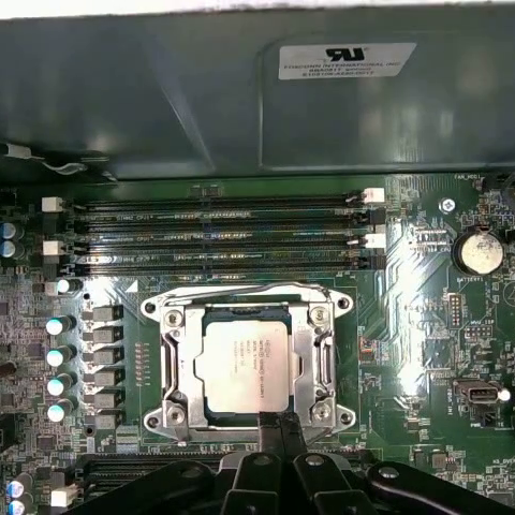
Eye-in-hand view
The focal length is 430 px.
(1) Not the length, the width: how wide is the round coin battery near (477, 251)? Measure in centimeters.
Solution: 2.3 cm
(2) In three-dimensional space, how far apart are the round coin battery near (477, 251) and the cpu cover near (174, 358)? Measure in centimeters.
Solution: 15.4 cm
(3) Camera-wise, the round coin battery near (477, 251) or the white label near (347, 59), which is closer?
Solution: The white label
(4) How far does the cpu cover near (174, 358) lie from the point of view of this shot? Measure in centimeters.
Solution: 20.3 cm
